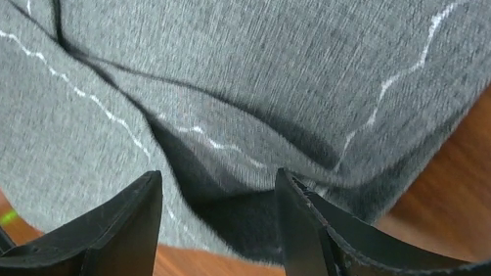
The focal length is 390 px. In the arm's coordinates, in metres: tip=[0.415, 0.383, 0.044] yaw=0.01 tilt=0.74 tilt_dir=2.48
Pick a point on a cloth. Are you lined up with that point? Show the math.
Cloth: pixel (243, 17)
Spot straight below the gripper: (242, 158)
Error right in the image ≈ -0.002 m
Error up in the image ≈ 0.057 m
Image right, in the arm's axes = (cos(yaw), sin(yaw)) = (cos(0.01), sin(0.01)) = (1.000, 0.010)
Image up, in the arm's axes = (-sin(yaw), cos(yaw)) = (-0.010, 1.000)
Move = error right × image right + error up × image up = -0.002 × (1.000, 0.010) + 0.057 × (-0.010, 1.000) = (-0.003, 0.057) m
Target = tip + move = (0.415, 0.383) + (-0.003, 0.057) = (0.412, 0.440) m
Length of the move = √((-0.003)² + 0.057²) = 0.057 m
Lined up (within 0.02 m)? 0.057 ≥ 0.02, so no
